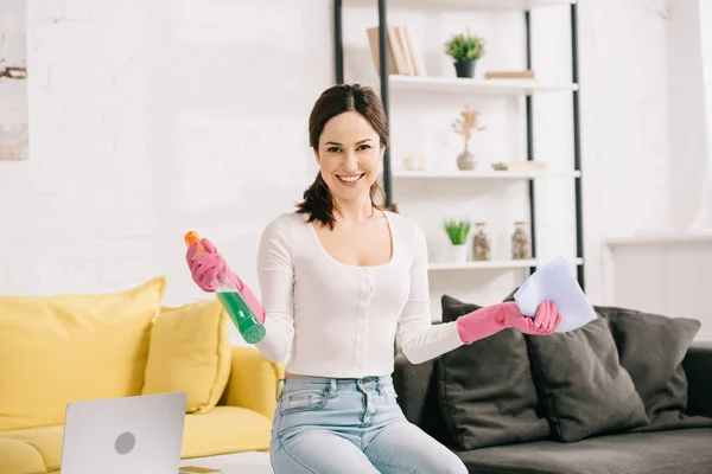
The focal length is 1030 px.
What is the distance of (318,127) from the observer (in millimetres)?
2059

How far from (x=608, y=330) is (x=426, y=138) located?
5.15 feet

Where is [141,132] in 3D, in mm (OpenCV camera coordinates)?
(-797, -391, 3828)

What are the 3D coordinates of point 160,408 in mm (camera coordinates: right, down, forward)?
(-401, 353, 2115)

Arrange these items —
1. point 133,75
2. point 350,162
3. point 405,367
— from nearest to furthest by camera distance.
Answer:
1. point 350,162
2. point 405,367
3. point 133,75

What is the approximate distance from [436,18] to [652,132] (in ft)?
4.05

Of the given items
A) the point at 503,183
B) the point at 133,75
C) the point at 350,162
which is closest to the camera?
the point at 350,162

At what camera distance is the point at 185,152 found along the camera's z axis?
154 inches

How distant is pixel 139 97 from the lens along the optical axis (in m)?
3.83

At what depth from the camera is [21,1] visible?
3.63 metres

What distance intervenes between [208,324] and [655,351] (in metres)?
1.36

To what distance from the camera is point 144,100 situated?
3.84 meters

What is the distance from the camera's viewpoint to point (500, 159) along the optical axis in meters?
4.57

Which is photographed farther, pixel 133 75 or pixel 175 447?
pixel 133 75

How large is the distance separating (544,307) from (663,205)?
3276mm

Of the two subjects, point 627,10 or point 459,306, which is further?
point 627,10

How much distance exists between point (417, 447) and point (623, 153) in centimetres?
324

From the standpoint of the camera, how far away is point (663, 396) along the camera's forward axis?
308 centimetres

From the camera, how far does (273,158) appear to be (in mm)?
4059

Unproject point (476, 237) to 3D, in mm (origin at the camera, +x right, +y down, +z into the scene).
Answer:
(511, 3, 4367)

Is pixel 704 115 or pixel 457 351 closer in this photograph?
pixel 457 351

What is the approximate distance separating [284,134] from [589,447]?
1.89 metres

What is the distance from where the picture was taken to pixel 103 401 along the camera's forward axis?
2.01 m
